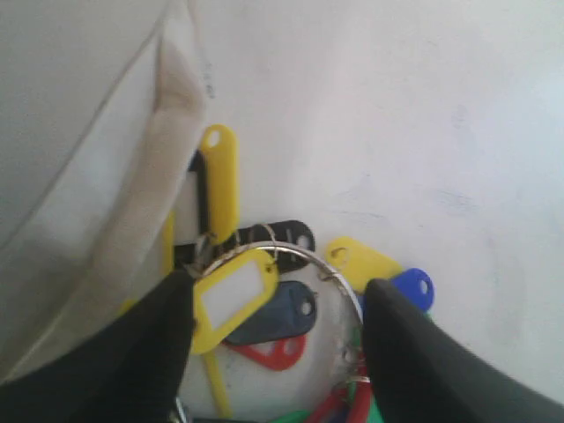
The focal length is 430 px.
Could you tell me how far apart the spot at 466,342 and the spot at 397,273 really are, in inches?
2.3

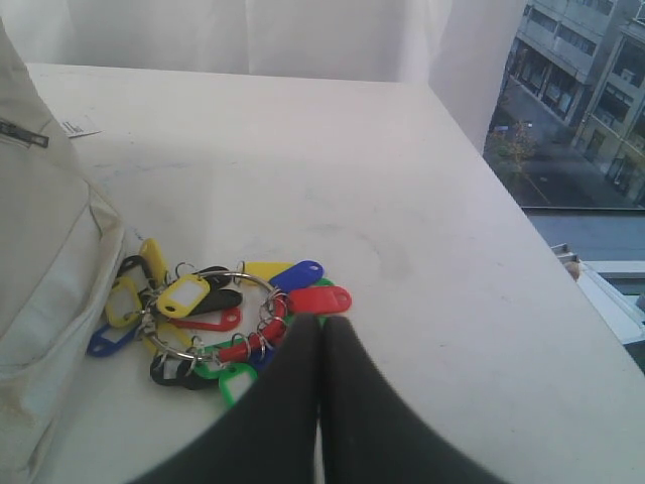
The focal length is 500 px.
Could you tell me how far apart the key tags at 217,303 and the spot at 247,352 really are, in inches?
2.0

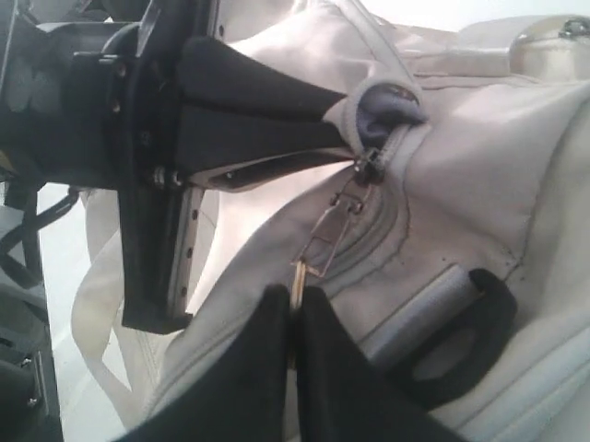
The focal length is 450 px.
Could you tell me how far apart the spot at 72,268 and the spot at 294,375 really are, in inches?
27.2

